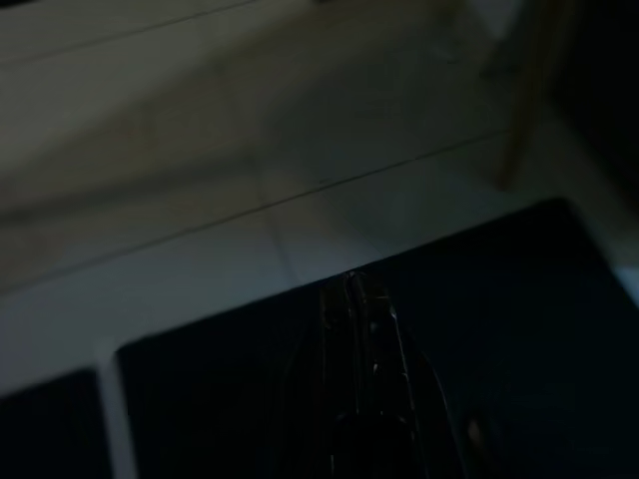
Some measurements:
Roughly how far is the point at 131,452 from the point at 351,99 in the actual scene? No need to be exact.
~810 mm
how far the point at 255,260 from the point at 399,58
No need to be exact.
~594 mm
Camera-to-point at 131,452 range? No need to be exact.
~654 mm
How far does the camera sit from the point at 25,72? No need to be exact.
~929 mm
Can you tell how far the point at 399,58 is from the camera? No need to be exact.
~964 mm
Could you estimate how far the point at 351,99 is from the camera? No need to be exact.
~923 mm
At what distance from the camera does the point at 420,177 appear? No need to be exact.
~853 mm
